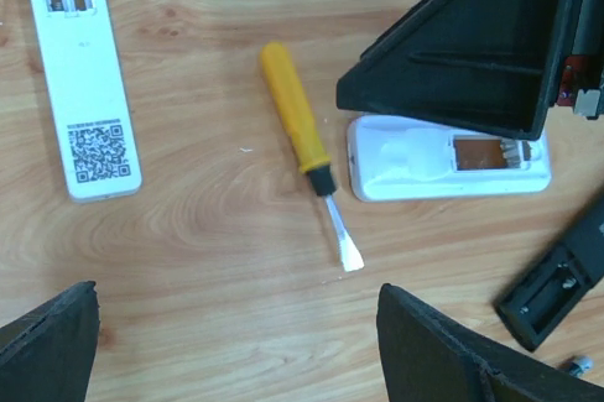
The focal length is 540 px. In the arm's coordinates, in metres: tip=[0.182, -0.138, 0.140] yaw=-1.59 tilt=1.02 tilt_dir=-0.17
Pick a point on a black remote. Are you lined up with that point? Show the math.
Black remote: at (583, 251)
Where the gripper would land if lowered straight down: (176, 291)
Gap right in the picture ≈ 0.255 m
Gap up in the picture ≈ 0.028 m
Picture right, in the arm's axes = (cos(yaw), sin(yaw)) = (cos(-1.59), sin(-1.59)) = (-0.019, -1.000)
Picture up, in the arm's axes = (-sin(yaw), cos(yaw)) = (1.000, -0.019)
Move = gap right × picture right + gap up × picture up = 0.255 × (-0.019, -1.000) + 0.028 × (1.000, -0.019) = (0.023, -0.256) m
New position = tip + move = (0.182, -0.138) + (0.023, -0.256) = (0.205, -0.394) m
Length of the move = √(0.023² + (-0.256)²) = 0.257 m
Lined up (within 0.02 m)? 0.257 ≥ 0.02, so no
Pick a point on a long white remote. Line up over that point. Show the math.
Long white remote: at (78, 64)
Where the gripper would land if lowered straight down: (176, 291)
Gap right in the picture ≈ -0.053 m
Gap up in the picture ≈ 0.108 m
Picture right, in the arm's axes = (cos(yaw), sin(yaw)) = (cos(-1.59), sin(-1.59)) = (-0.019, -1.000)
Picture up, in the arm's axes = (-sin(yaw), cos(yaw)) = (1.000, -0.019)
Move = gap right × picture right + gap up × picture up = -0.053 × (-0.019, -1.000) + 0.108 × (1.000, -0.019) = (0.109, 0.051) m
New position = tip + move = (0.182, -0.138) + (0.109, 0.051) = (0.291, -0.087) m
Length of the move = √(0.109² + 0.051²) = 0.120 m
Lined up before moving (within 0.02 m)? 0.120 ≥ 0.02, so no
